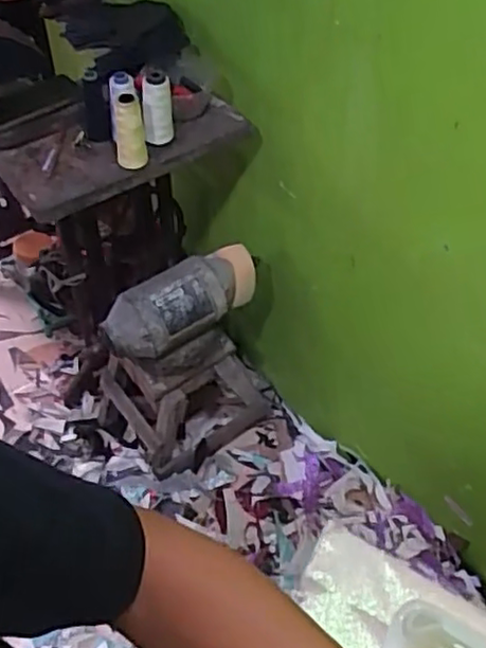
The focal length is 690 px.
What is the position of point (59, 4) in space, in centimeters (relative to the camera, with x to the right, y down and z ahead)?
(-36.5, -63.7, 132.6)

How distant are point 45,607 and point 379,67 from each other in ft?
2.478

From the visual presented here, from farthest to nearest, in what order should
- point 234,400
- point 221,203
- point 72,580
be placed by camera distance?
point 234,400 > point 221,203 > point 72,580

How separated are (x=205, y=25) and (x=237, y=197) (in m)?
0.325

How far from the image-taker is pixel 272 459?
4.911 ft

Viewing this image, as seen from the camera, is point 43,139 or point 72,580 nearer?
point 72,580

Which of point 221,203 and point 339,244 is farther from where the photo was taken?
point 221,203

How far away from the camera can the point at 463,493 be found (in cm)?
112.9

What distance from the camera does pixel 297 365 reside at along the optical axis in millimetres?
1534

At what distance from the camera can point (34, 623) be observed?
13.74 inches

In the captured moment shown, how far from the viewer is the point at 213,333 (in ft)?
4.035

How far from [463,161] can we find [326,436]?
773mm

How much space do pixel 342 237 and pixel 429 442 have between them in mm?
420

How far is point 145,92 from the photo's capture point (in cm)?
100.3

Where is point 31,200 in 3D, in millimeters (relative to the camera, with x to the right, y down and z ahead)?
(-312, -183, 997)

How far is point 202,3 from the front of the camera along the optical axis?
46.36 inches

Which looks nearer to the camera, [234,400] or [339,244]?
[339,244]

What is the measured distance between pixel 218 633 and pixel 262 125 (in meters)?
0.948

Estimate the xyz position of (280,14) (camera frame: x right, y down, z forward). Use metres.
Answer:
(0.058, -0.482, 1.040)

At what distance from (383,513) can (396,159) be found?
690 mm

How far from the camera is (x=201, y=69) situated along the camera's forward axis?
3.797 feet

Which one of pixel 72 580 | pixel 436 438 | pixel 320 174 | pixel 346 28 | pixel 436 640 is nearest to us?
pixel 72 580

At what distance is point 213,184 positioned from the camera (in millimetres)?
1406
